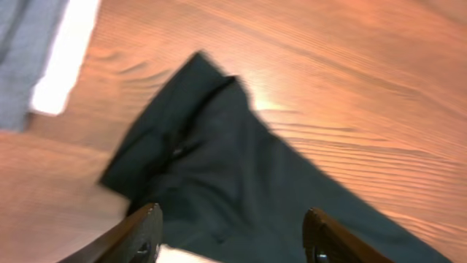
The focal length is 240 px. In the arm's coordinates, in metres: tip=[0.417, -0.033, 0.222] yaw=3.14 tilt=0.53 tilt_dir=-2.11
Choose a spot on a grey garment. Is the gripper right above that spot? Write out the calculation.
Grey garment: pixel (31, 17)
Where the gripper would land: (183, 156)
Offset right in the image ≈ -0.151 m
Offset up in the image ≈ 0.144 m
Image right, in the arm's axes = (cos(yaw), sin(yaw)) = (cos(3.14), sin(3.14)) = (-1.000, 0.002)
Image up, in the arm's axes = (-sin(yaw), cos(yaw)) = (-0.002, -1.000)
Move = offset right · image right + offset up · image up = -0.151 · (-1.000, 0.002) + 0.144 · (-0.002, -1.000) = (0.151, -0.144) m
Target = tip + move = (0.417, -0.033) + (0.151, -0.144) = (0.568, -0.177) m
Distance to move = √(0.151² + (-0.144)²) = 0.209 m
Lined up (within 0.02 m)? 0.209 ≥ 0.02, so no
